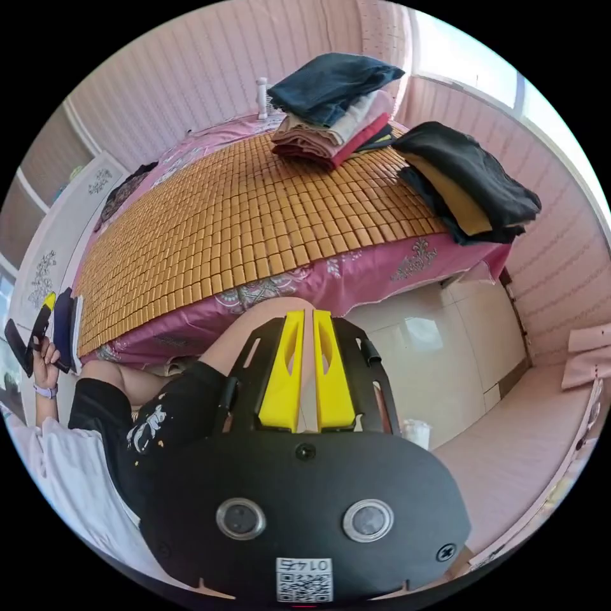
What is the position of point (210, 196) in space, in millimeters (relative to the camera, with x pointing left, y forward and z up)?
(289, 423, 346)

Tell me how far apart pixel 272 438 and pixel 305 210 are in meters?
0.395

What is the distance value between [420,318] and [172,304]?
94.6 cm

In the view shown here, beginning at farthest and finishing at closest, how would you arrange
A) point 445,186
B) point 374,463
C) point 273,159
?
point 273,159 > point 445,186 > point 374,463

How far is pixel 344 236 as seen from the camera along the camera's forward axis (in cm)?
31.2

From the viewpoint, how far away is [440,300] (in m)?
0.777

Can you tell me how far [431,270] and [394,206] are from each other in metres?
0.208

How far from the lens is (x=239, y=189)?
40.8 cm

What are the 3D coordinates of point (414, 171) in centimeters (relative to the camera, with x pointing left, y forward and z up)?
(-27.2, 32.1, 36.0)

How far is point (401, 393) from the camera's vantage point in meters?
0.678

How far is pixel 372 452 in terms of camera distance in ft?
0.139

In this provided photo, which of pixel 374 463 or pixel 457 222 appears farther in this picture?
pixel 457 222

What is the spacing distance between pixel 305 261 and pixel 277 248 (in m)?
0.063

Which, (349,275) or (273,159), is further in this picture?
(273,159)

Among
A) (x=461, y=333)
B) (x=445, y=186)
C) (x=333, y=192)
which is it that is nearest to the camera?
(x=445, y=186)

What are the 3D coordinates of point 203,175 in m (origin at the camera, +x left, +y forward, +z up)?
(0.397, 0.499, 0.526)

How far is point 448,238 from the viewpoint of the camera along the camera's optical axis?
307 mm

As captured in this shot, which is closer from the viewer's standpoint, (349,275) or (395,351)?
(349,275)

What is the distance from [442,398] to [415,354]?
263 mm

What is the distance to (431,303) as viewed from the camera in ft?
2.554

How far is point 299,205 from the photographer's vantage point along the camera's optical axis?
35.4 cm

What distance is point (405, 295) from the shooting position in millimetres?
807

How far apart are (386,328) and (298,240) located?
62.1 cm
